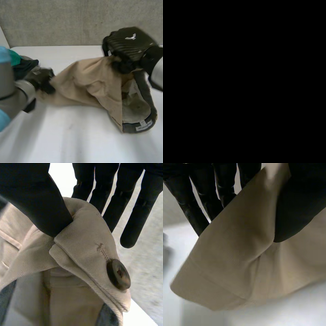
The camera is separated from the surface at <147, 294> by 64.0 cm.
By my estimate, the surface at <158, 314> is 60.6 cm from the camera.
From where the picture was taken, the surface at <151, 304> is about 62.7 cm away.
The surface at <137, 189> has a depth from the camera of 70.6 cm.
The camera is separated from the surface at <159, 217> by 63.2 cm.
From where the picture was taken, the surface at <158, 252> is about 62.5 cm away.
Straight-line distance, the surface at <159, 217> to the surface at <147, 294>: 38.2 cm.
Seen from the camera, the surface at <140, 259> lies at a depth of 67.6 cm.
